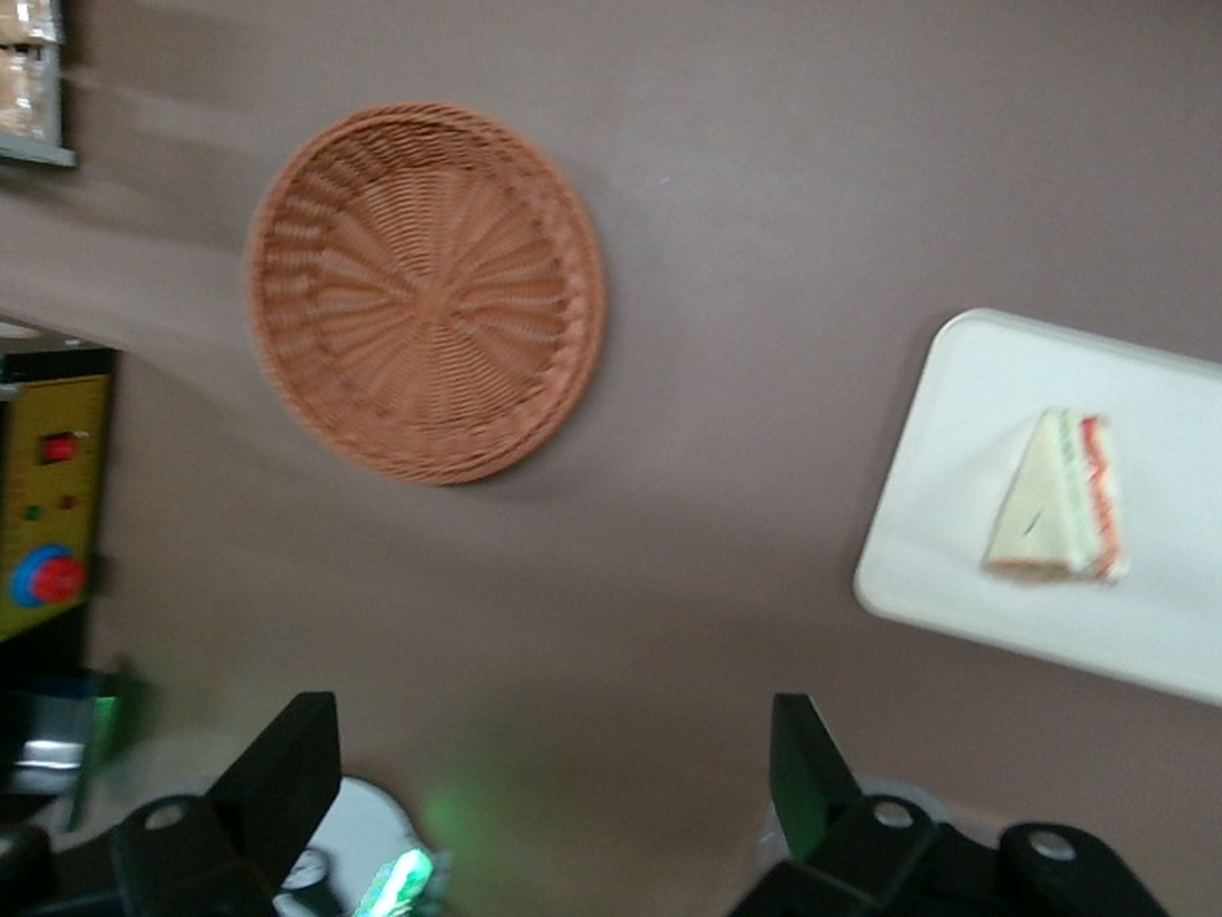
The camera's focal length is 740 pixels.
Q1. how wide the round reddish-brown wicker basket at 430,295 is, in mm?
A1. around 289 millimeters

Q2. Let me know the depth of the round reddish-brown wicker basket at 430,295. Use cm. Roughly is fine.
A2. around 62 centimeters

